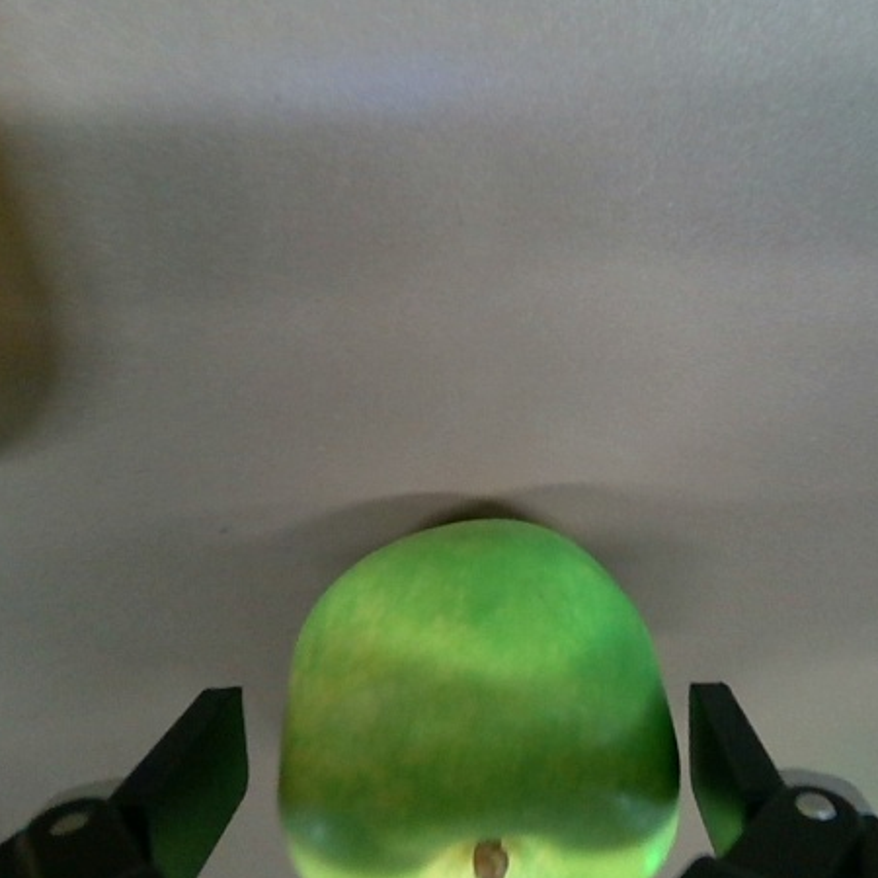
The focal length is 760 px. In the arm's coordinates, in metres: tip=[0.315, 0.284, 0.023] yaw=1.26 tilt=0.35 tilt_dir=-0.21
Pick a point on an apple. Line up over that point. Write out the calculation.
Apple: at (480, 742)
Where the gripper would land: (468, 611)
Offset right in the image ≈ 0.003 m
Offset up in the image ≈ 0.026 m (as if seen from straight overhead; perspective puts the point's pixel below the landing spot)
Image right, in the arm's axes = (cos(yaw), sin(yaw)) = (cos(1.26), sin(1.26)) = (0.306, 0.952)
Image up, in the arm's axes = (-sin(yaw), cos(yaw)) = (-0.952, 0.306)
Move = offset right · image right + offset up · image up = 0.003 · (0.306, 0.952) + 0.026 · (-0.952, 0.306) = (-0.024, 0.011) m
New position = tip + move = (0.315, 0.284) + (-0.024, 0.011) = (0.291, 0.295) m
Length of the move = √((-0.024)² + 0.011²) = 0.026 m
Lined up to begin with (within 0.02 m)? 0.026 ≥ 0.02, so no
